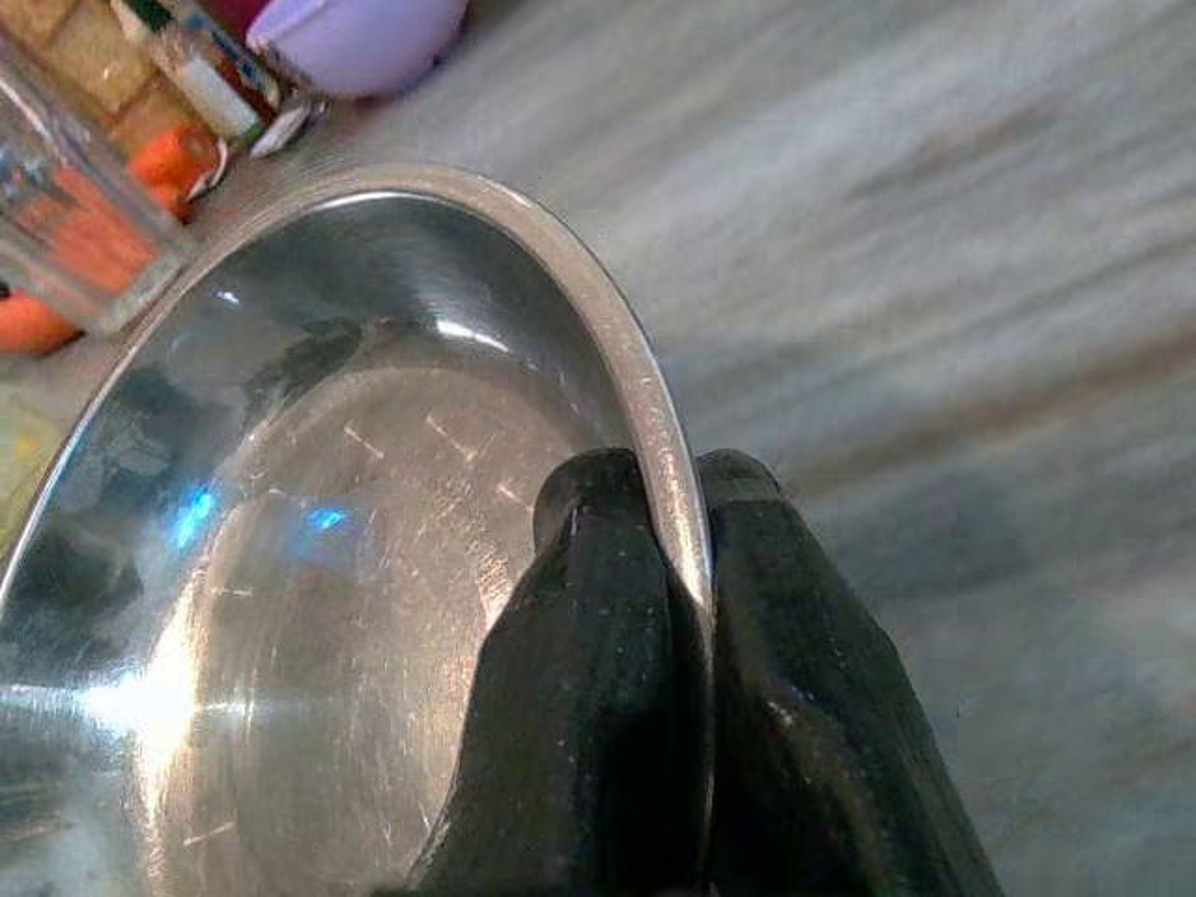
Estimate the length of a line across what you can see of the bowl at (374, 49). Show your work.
Physical size ≈ 9.1 cm
Edge pixels: (256, 49), (443, 49)
Size in the image = 443 - 256 = 187 px
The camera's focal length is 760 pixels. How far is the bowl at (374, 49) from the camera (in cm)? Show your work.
Depth = focal length × physical size / size in the image = 760 × 9.1 / 187 = 37.0 cm
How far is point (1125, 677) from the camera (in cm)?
8.6
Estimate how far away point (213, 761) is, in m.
0.154
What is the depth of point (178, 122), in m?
0.485
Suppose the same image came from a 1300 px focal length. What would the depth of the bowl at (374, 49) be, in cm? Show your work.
Depth = focal length × physical size / size in the image = 1300 × 9.1 / 187 = 63.3 cm
